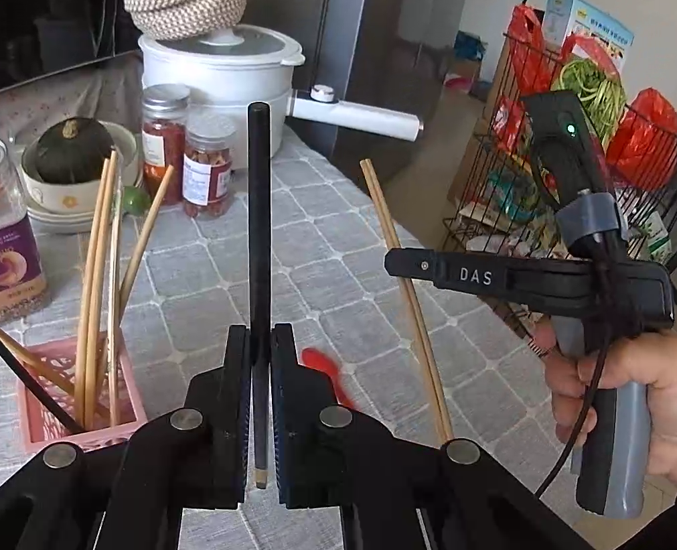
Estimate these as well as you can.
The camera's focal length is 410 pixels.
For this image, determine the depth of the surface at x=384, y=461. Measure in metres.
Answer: 0.072
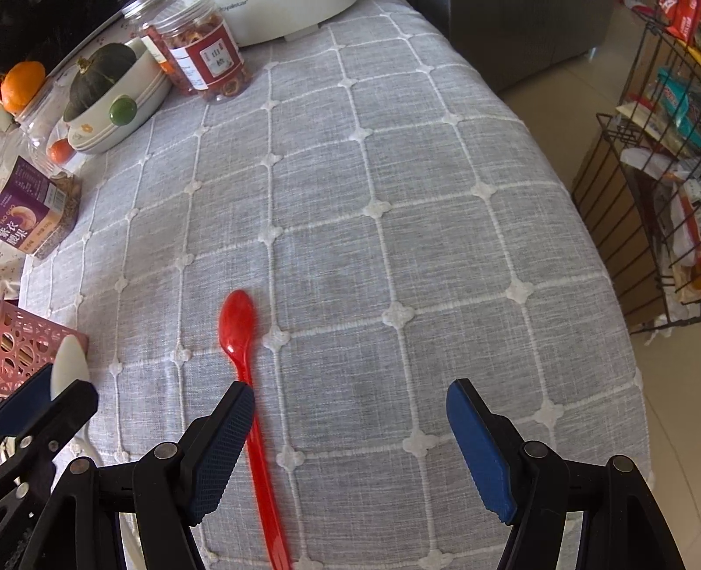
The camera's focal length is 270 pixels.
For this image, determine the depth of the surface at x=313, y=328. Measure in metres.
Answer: 0.186
